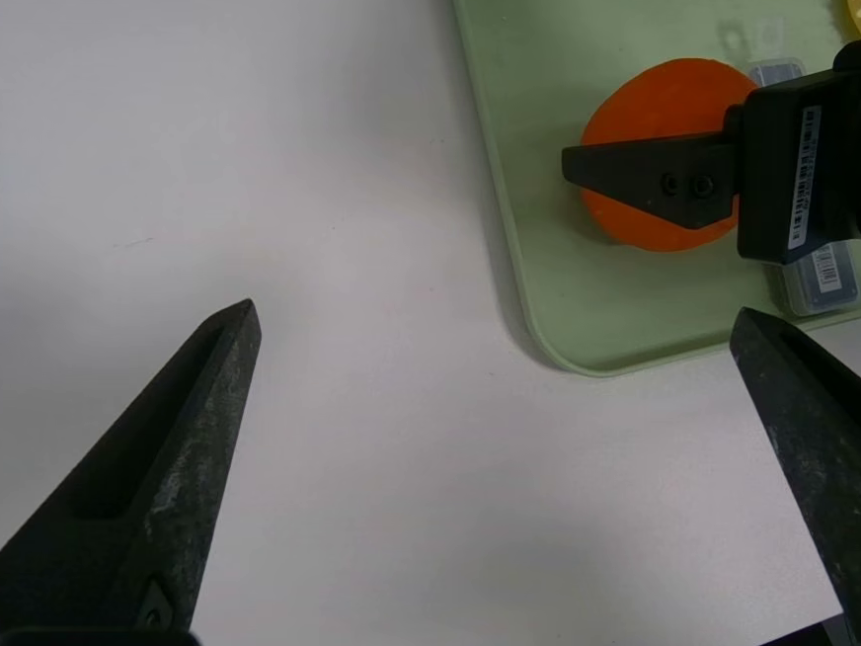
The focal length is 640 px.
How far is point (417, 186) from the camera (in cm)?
27.7
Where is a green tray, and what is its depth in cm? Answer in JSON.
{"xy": [631, 307], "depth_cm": 29.4}
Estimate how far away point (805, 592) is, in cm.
30.7
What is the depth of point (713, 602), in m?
0.295
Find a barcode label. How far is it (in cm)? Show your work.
Pixel: (812, 115)
Edge pixels: (797, 247), (812, 105)
Size in the image = √((812 - 797)² + (247 - 105)²) = 143 px
True size ≈ 4.0 cm
Distance = focal length · true size / size in the image = 640 · 4.0 / 143 = 17.9 cm
